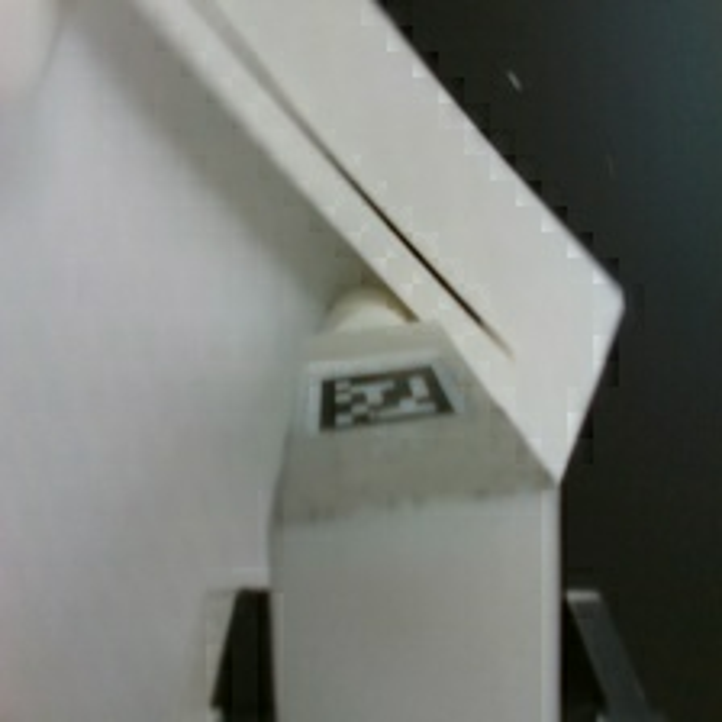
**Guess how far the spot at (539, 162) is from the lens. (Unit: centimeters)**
14.8 centimeters, roughly.

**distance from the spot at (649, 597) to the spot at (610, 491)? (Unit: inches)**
Approximately 1.0 inches.

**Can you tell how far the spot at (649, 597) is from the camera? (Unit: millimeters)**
The spot at (649, 597) sits about 164 millimeters away.

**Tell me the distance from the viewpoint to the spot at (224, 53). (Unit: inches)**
The camera is 4.4 inches from the spot at (224, 53).

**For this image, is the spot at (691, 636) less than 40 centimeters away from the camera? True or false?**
true

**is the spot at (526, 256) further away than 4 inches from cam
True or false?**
true

